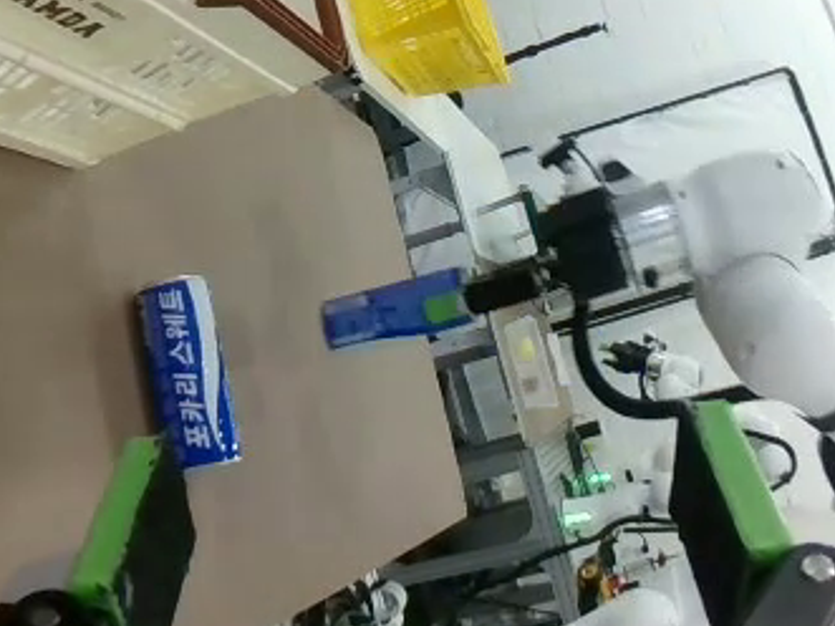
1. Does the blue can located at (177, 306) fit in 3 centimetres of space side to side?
no
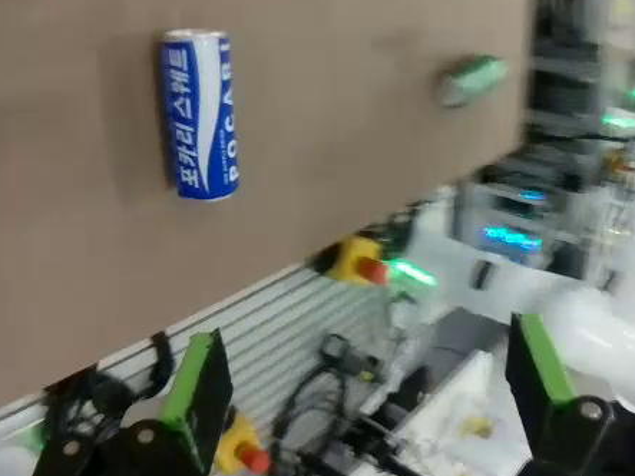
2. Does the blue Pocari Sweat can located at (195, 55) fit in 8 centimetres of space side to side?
yes
